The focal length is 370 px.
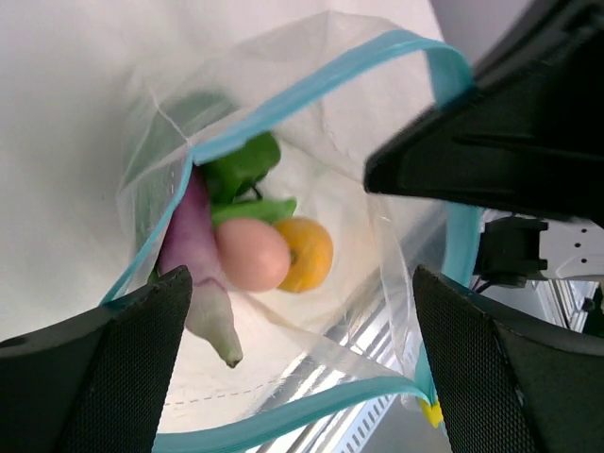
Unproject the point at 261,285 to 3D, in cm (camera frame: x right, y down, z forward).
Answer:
(-2.8, 4.0, 24.5)

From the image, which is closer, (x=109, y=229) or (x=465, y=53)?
(x=109, y=229)

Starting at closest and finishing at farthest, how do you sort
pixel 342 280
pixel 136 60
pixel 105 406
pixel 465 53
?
pixel 105 406 < pixel 136 60 < pixel 342 280 < pixel 465 53

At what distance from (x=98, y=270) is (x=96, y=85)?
147 millimetres

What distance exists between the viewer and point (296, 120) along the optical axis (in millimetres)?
412

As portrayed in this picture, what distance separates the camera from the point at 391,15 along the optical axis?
0.545m

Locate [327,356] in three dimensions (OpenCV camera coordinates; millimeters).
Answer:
(26, 150, 418)

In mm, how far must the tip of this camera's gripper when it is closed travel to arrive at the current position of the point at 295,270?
142

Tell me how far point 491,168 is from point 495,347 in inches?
2.61

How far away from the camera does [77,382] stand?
0.075m

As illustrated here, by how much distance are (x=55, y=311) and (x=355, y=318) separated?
1.021ft

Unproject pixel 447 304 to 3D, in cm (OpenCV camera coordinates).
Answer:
(4.5, 2.5, 11.4)

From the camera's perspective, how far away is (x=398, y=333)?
1.626 ft

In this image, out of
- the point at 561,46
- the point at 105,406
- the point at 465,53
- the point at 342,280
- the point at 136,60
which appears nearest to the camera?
the point at 105,406

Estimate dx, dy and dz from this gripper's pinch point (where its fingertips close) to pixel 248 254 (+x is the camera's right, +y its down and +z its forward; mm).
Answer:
(-34, 1, 87)

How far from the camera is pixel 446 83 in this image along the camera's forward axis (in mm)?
124

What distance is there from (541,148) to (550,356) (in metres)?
0.079

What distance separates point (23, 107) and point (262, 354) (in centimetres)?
28.7

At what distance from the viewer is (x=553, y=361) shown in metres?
0.065

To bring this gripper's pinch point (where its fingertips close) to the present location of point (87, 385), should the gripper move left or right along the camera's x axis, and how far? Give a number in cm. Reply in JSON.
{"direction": "left", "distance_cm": 4.5}

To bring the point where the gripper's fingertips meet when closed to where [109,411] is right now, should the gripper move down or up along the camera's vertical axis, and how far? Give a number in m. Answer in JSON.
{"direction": "down", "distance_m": 0.027}

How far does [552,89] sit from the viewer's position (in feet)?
0.368

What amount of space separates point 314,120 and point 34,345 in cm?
39.2

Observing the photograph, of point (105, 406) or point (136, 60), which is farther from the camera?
point (136, 60)

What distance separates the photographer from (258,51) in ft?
1.264

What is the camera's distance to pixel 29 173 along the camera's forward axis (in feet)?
0.853

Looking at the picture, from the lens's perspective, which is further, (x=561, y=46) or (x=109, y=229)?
(x=109, y=229)
